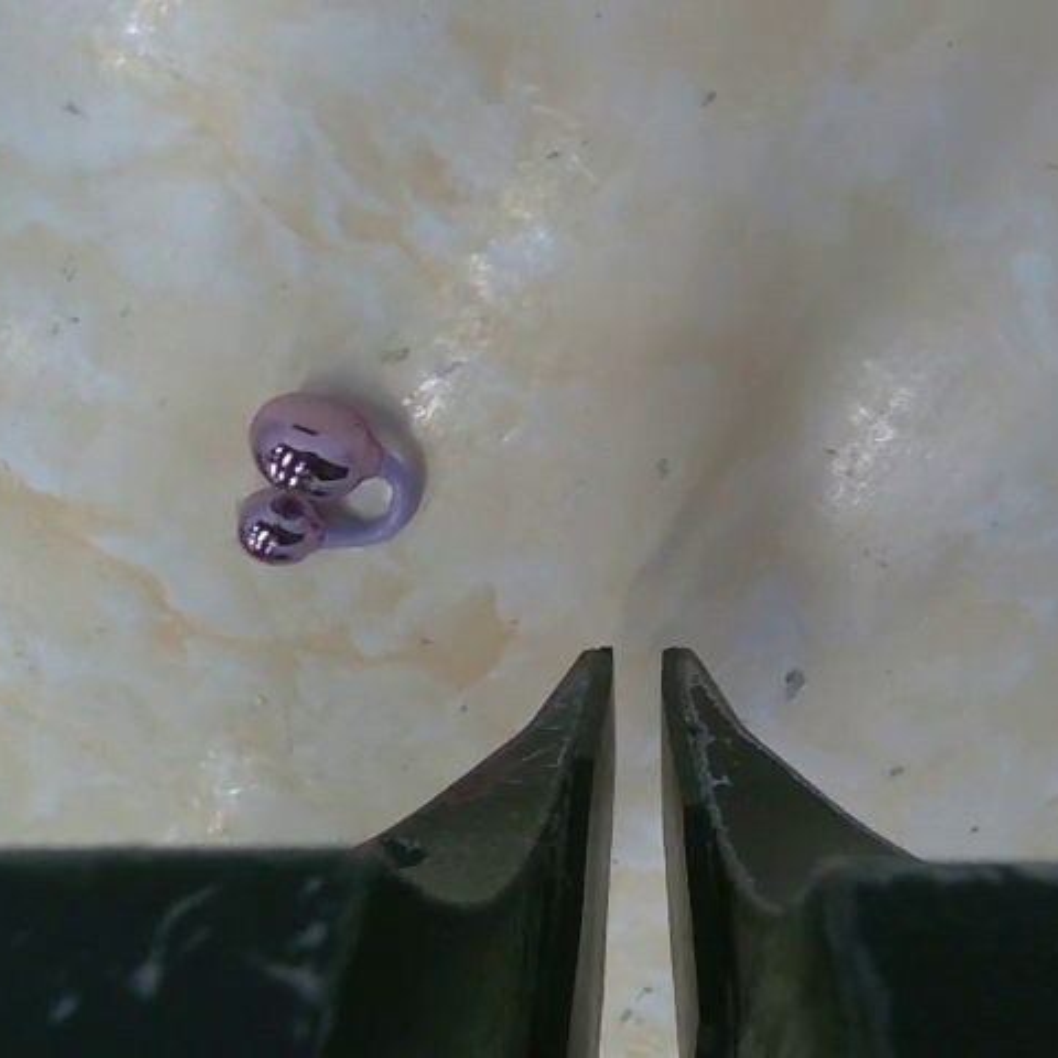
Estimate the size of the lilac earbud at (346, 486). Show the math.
Real size ~ 2.4 cm
Endpoints: (264, 474), (419, 498)
Size in the image = sqrt((419 - 264)**2 + (498 - 474)**2) = 157 px
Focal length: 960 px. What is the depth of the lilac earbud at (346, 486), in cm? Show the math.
Depth = focal length * real size / size in the image = 960 * 2.4 / 157 = 14.7 cm
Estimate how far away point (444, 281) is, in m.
0.14
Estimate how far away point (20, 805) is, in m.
0.18
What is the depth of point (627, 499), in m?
0.15
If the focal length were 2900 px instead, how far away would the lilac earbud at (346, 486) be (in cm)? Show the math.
Depth = focal length * real size / size in the image = 2900 * 2.4 / 157 = 44.3 cm
